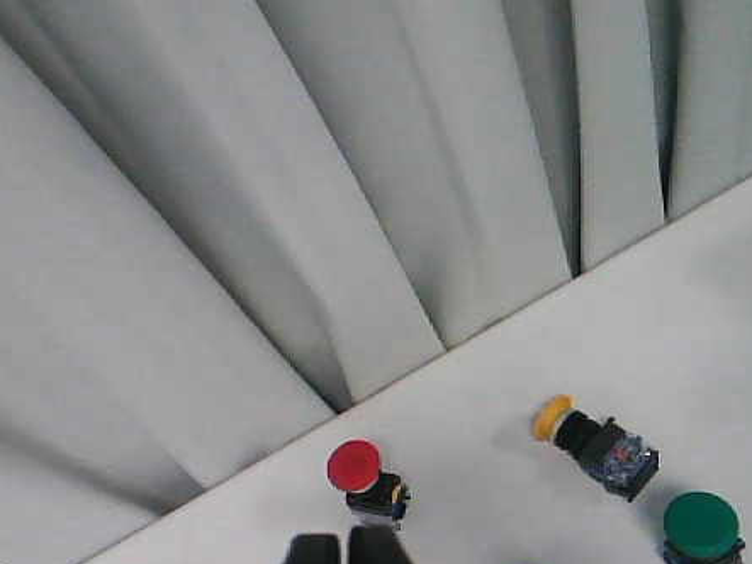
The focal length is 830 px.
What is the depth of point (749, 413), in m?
0.566
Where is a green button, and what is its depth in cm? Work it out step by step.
Pixel: (698, 518)
Opposite edges: (701, 493), (701, 559)
Size in pixels = 559 − 493 = 66 px
Physical size ≈ 3.7 cm
Distance = focal length × physical size / size in pixels = 830 × 3.7 / 66 = 46.5 cm
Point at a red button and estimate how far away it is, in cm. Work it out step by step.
Pixel: (355, 459)
Opposite edges: (328, 466), (379, 466)
Size in pixels = 379 − 328 = 51 px
Physical size ≈ 3.6 cm
Distance = focal length × physical size / size in pixels = 830 × 3.6 / 51 = 58.6 cm
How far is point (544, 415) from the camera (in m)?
0.582
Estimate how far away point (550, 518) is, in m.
0.578
